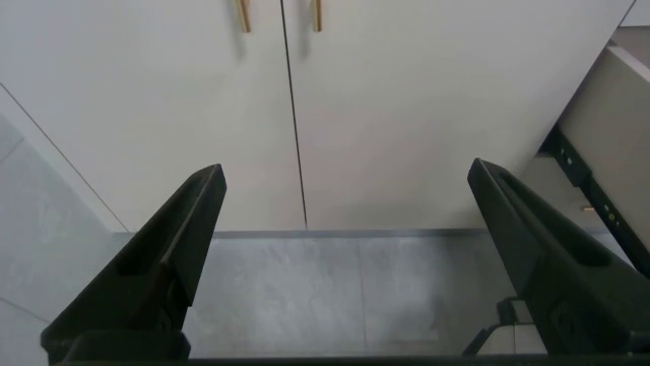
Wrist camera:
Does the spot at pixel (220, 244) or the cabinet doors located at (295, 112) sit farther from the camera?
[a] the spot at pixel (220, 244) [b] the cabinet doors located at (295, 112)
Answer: a
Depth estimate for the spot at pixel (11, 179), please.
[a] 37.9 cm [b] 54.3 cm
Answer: b
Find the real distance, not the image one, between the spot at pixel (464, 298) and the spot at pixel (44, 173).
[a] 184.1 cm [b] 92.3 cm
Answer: b
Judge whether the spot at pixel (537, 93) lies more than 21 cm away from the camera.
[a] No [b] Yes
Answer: b
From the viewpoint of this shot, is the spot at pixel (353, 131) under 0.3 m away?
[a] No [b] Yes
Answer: a
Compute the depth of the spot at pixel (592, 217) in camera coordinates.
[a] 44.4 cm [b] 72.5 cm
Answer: b
